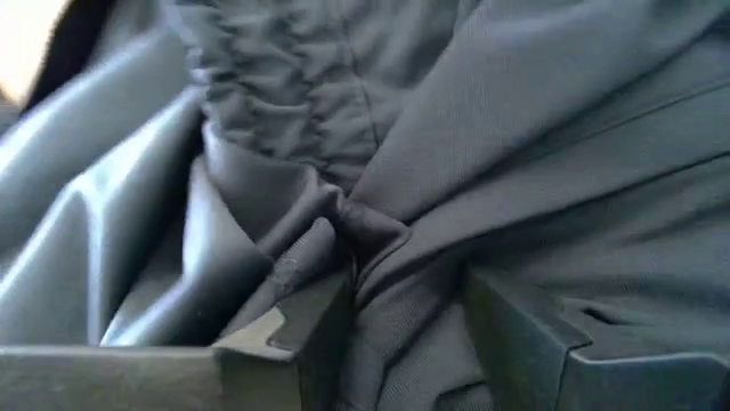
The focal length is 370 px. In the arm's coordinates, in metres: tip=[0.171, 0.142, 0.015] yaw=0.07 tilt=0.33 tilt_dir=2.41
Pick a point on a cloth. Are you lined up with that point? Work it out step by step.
Cloth: at (365, 233)
Spot straight below the gripper: (401, 273)
Offset right in the picture ≈ -0.008 m
Offset up in the picture ≈ 0.014 m
Picture right, in the arm's axes = (cos(yaw), sin(yaw)) = (cos(0.07), sin(0.07)) = (0.998, 0.070)
Picture up, in the arm's axes = (-sin(yaw), cos(yaw)) = (-0.070, 0.998)
Move = offset right × picture right + offset up × picture up = -0.008 × (0.998, 0.070) + 0.014 × (-0.070, 0.998) = (-0.009, 0.013) m
New position = tip + move = (0.171, 0.142) + (-0.009, 0.013) = (0.162, 0.155) m
Length of the move = √((-0.009)² + 0.013²) = 0.016 m
Lined up (within 0.02 m)? 0.016 < 0.02, so yes
